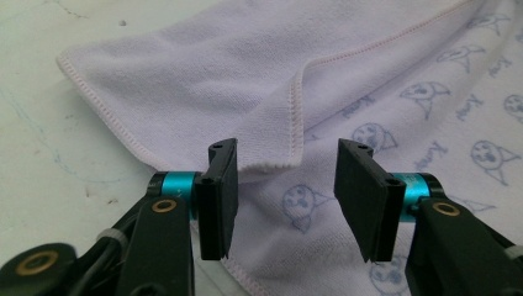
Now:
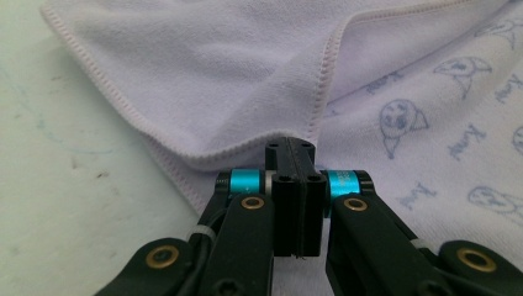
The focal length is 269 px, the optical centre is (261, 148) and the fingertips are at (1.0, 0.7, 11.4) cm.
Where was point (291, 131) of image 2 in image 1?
[276, 156]
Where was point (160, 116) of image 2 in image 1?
[162, 147]
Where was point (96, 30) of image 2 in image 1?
[105, 76]
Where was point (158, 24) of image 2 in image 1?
[157, 68]
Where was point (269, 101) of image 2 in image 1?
[254, 131]
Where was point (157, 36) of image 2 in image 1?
[156, 78]
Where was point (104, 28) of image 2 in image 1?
[111, 74]
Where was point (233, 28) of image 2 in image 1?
[223, 67]
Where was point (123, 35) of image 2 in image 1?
[128, 79]
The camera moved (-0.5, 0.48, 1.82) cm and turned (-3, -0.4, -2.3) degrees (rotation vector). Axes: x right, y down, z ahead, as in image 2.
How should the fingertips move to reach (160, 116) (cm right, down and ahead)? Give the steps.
Same point in image 1: (162, 147)
Lens distortion: small
Corrected for the turn = (162, 147) rotated by (3, 0.4, 2.3) degrees = (164, 129)
Parallax in y = 129 - 116 = 13 px
Pixels from centre = 129 - 148 = -19 px
Depth = (focal length · move down - pixels from centre · move ahead) / parallax = (269 · 0.48 - (-19) · 1.82) / 13 = (129.12 - (-34.58)) / 13 = 163.7 / 13 = 12.6 cm
Right of the camera = (x - centre x) · depth / focal length = (160 - 261) · 12.6 / 269 = -4.7 cm
Down from the camera = (y - centre y) · depth / focal length = (116 - 148) · 12.6 / 269 = -1.5 cm
From the fingertips = (right, down, depth) - fingertips = (-4.7, -1.5, 12.6) - (1.0, 0.7, 11.4) = (-5.7, -2.2, 1.2) cm
Is that point where the fingertips would close? no
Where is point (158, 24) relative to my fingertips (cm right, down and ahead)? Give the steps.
Same point in image 1: (157, 68)
Lens distortion: small, but there's too little parallax to triangulate reliably
Estimated depth ≈ 13.9 cm
Right of the camera = (x - centre x) · depth / focal length = (158 - 261) · 13.9 / 269 = -5.3 cm
Down from the camera = (y - centre y) · depth / focal length = (24 - 148) · 13.9 / 269 = -6.4 cm
From the fingertips = (right, down, depth) - fingertips = (-5.3, -6.4, 13.9) - (1.0, 0.7, 11.4) = (-6.3, -7.1, 2.5) cm
Is that point where the fingertips would close? no
